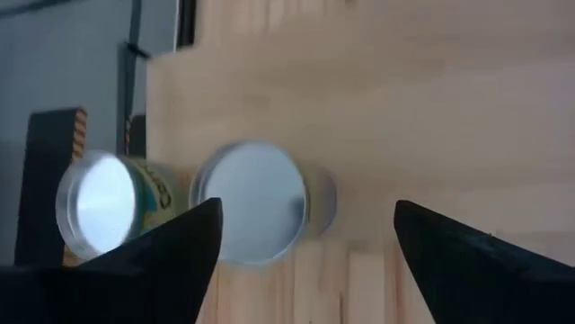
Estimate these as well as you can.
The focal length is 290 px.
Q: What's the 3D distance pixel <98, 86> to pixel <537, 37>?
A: 208.6 centimetres.
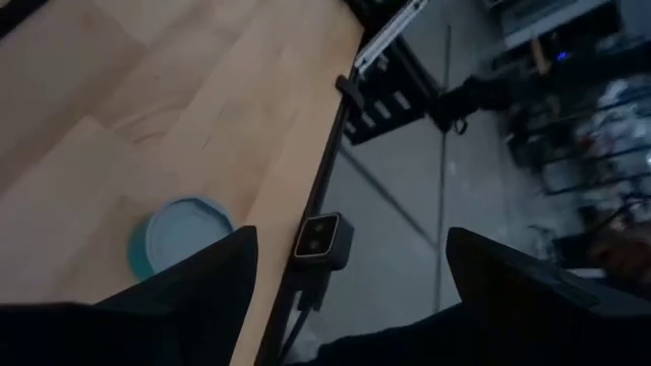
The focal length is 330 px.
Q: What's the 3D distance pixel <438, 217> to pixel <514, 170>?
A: 260.2 centimetres.
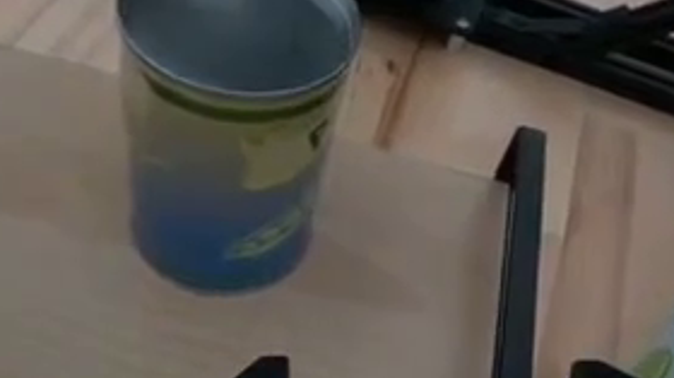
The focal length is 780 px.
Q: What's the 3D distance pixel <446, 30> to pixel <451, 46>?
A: 1.5 centimetres.
